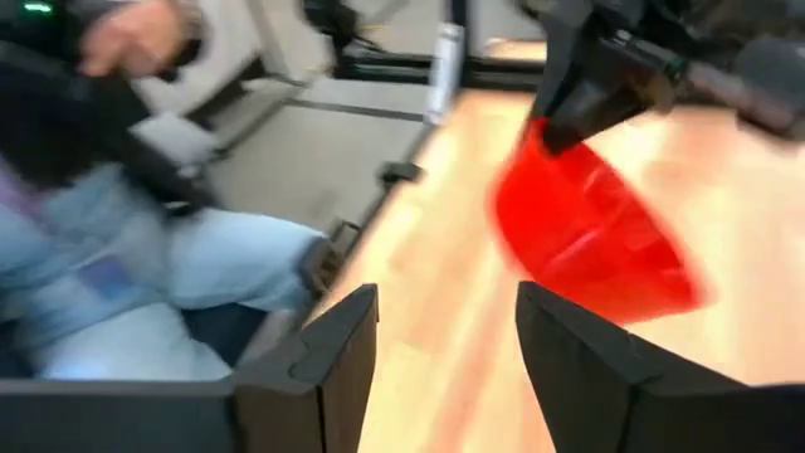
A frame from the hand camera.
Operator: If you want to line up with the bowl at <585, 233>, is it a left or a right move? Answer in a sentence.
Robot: The lateral correction needed for the bowl at <585, 233> is to the right.
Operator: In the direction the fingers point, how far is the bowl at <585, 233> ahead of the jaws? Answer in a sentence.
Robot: In the pointing direction, the distance still to close between the jaws and the bowl at <585, 233> is 7.6cm.
